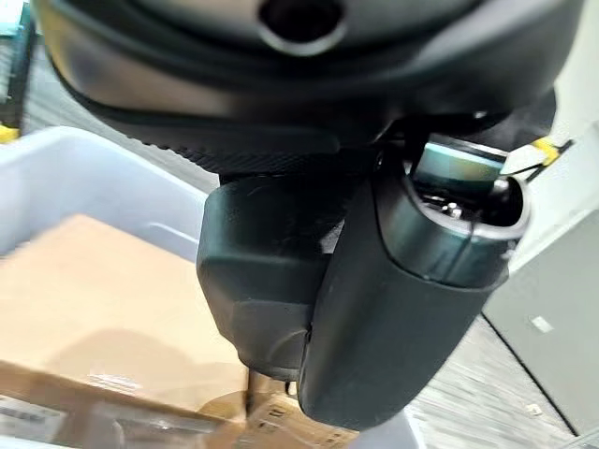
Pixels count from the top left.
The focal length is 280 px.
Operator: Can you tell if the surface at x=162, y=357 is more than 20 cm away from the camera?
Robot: Yes
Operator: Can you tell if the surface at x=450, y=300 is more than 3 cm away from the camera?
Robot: Yes
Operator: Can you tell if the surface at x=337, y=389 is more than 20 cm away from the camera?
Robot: No
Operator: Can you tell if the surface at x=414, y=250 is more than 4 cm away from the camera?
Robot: Yes
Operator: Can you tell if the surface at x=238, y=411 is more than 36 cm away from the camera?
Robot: No
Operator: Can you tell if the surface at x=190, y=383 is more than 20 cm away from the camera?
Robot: Yes
